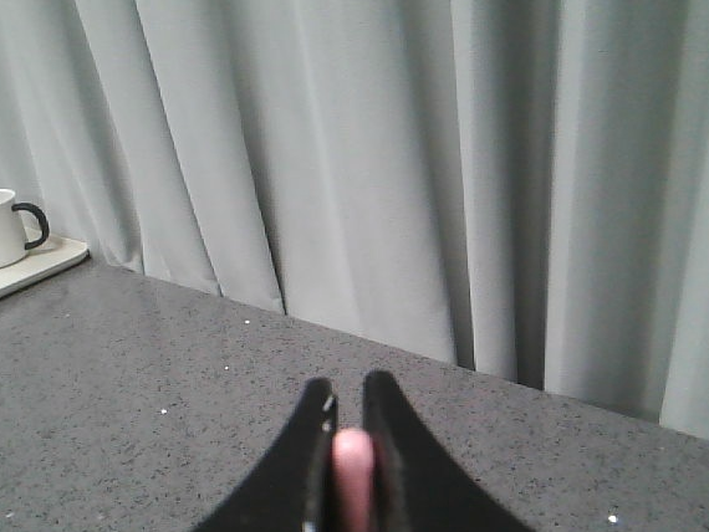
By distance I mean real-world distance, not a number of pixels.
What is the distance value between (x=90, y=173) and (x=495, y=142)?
20.15 inches

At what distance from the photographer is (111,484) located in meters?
0.445

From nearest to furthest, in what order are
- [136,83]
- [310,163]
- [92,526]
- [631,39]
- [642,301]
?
1. [631,39]
2. [92,526]
3. [642,301]
4. [310,163]
5. [136,83]

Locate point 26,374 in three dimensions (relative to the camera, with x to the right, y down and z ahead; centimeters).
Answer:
(-31.1, 10.3, 58.4)

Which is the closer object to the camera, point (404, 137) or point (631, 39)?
point (631, 39)

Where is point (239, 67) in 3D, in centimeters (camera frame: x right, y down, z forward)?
(-10.6, -18.2, 55.9)

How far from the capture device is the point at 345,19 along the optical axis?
44.6cm

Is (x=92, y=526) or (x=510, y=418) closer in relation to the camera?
(x=92, y=526)

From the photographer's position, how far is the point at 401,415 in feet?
0.309

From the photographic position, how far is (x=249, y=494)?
0.245ft

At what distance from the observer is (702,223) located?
1.265ft

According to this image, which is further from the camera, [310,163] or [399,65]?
[310,163]

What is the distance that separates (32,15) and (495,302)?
57.4 centimetres

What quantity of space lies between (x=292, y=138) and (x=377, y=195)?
0.109m

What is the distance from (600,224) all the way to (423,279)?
149mm

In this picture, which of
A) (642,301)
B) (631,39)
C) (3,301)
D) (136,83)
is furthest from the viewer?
(3,301)

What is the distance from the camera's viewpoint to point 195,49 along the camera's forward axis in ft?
1.785

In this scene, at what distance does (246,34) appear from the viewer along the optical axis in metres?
0.540

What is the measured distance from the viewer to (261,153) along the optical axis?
58.6 cm

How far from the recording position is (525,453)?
1.434 feet

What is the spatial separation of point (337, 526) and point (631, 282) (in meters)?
0.421

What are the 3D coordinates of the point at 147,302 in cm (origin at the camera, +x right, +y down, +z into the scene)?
(-23.5, 4.1, 69.4)

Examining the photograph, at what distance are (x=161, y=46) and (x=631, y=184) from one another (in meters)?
0.415
